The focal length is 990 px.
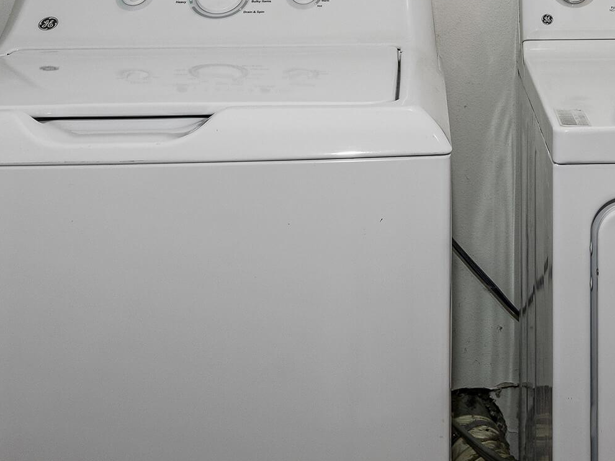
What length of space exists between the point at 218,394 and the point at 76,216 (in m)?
0.24

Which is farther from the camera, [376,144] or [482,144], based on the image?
[482,144]

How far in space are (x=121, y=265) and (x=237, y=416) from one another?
0.66 feet

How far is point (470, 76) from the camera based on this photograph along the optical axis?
1786 millimetres

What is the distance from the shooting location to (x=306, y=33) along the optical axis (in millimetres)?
1538

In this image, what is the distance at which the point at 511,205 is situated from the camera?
1.82m

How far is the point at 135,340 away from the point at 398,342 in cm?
28

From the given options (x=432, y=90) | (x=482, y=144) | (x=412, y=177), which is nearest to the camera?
(x=412, y=177)

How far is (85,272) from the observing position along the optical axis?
1104mm

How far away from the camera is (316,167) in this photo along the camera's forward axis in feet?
3.46

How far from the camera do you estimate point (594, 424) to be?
1.07 m

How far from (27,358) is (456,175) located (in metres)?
0.92

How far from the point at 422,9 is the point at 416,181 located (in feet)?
1.99

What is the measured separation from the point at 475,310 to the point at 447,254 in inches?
31.8

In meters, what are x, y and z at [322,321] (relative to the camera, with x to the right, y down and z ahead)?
(0.02, 0.10, 1.08)

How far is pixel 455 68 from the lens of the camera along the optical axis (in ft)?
5.88

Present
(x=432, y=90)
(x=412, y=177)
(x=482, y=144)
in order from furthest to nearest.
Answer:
(x=482, y=144) → (x=432, y=90) → (x=412, y=177)

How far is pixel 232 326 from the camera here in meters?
1.10

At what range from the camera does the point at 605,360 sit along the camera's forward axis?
3.43 feet

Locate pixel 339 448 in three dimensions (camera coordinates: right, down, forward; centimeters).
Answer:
(4, 23, 111)

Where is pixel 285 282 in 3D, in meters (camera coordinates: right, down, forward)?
(-0.02, 0.05, 1.08)

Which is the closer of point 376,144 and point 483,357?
point 376,144

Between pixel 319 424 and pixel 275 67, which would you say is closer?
pixel 319 424
